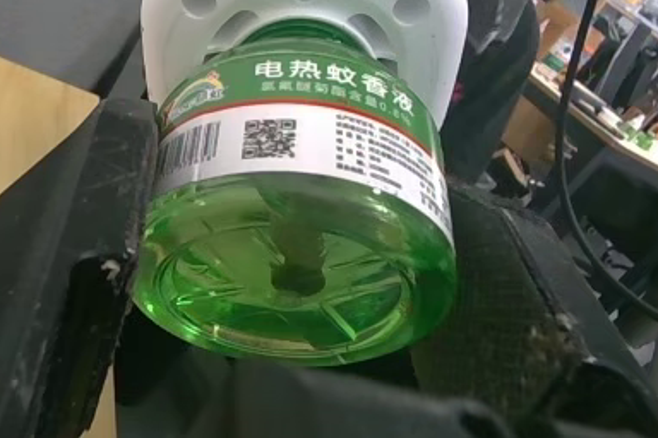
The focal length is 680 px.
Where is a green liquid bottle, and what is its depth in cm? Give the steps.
Pixel: (297, 236)
Opposite edges: (158, 172), (448, 214)
Size in pixels = sqrt((448 - 158)^2 + (214 - 172)^2) = 293 px
Actual size ≈ 3.3 cm
Distance = focal length * actual size / size in pixels = 680 * 3.3 / 293 = 7.7 cm
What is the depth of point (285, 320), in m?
0.089
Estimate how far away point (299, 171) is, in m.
0.070
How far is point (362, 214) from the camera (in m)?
0.070
